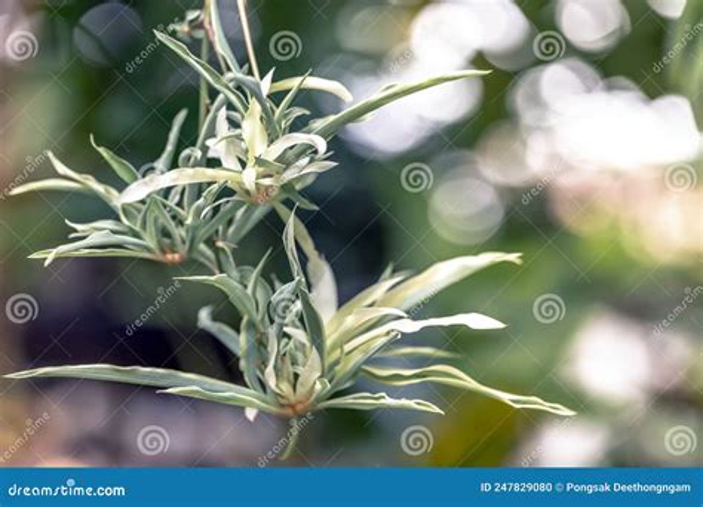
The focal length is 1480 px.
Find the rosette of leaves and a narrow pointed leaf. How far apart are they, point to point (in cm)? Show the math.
Rosette of leaves: pixel (321, 338), depth ≈ 41.6 cm
Narrow pointed leaf: pixel (131, 377), depth ≈ 42.7 cm
Difference in the image plane ≈ 5.6 cm
Depth difference = 42.7 − 41.6 = 1.1 cm
Distance = √(difference in the image plane² + depth difference²) = √(5.6² + 1.1²) = 5.7 cm
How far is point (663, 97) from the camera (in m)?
0.59
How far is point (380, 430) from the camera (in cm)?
56.7
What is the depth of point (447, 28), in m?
0.60
